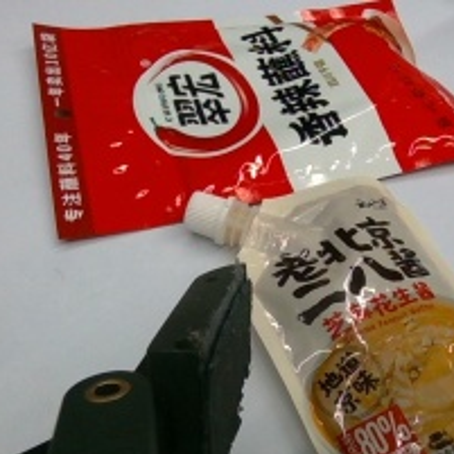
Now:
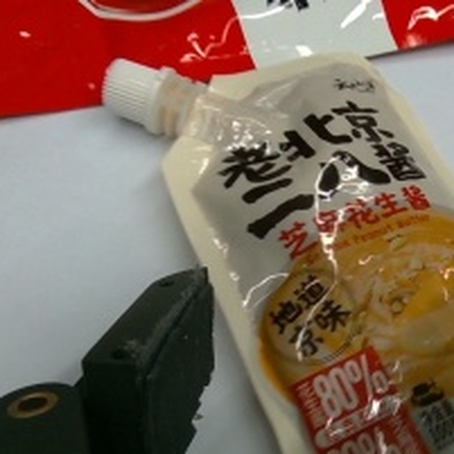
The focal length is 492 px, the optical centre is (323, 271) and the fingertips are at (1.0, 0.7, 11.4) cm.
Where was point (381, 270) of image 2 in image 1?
[401, 347]
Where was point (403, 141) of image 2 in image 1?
[411, 246]
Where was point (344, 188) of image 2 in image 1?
[369, 285]
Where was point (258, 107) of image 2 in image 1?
[298, 223]
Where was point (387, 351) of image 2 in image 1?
[408, 408]
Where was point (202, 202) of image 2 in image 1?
[261, 297]
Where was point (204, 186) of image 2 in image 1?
[262, 285]
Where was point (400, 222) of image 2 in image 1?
[413, 310]
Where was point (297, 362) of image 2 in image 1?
[340, 418]
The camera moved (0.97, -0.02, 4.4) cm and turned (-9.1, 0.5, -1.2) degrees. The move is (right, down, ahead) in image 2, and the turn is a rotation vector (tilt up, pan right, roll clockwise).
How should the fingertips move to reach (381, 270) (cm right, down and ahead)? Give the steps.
In image 1: (401, 347)
Lens distortion: small, but there's too little parallax to triangulate reliably
Depth ≈ 12.7 cm
Right of the camera = (x - centre x) × depth / focal length = (381 - 323) × 12.7 / 492 = 1.5 cm
Down from the camera = (y - centre y) × depth / focal length = (270 - 271) × 12.7 / 492 = 0.0 cm
Offset = (right, down, depth) - fingertips = (1.5, 0.0, 12.7) - (1.0, 0.7, 11.4) = (0.5, -0.7, 1.3) cm
Would closing now pinch that exact spot? no
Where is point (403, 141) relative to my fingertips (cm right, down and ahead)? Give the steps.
In image 1: (411, 246)
Lens distortion: small
With the camera's turn undone = (411, 246) rotated by (9.1, -0.5, 1.2) degrees = (410, 168)
Shift in y = 168 - 141 = 27 px
Pixels from centre = 168 - 271 = -103 px
Depth = (focal length × move down - pixels from centre × move ahead) / shift = (492 × (-0.02) - (-103) × 4.4) / 27 = (-9.84 - (-453.2)) / 27 = 443.36 / 27 = 16.4 cm
Right of the camera = (x - centre x) × depth / focal length = (403 - 323) × 16.4 / 492 = 2.7 cm
Down from the camera = (y - centre y) × depth / focal length = (141 - 271) × 16.4 / 492 = -4.3 cm
Offset = (right, down, depth) - fingertips = (2.7, -4.3, 16.4) - (1.0, 0.7, 11.4) = (1.7, -5.0, 5.0) cm
Would closing now pinch that exact spot? no
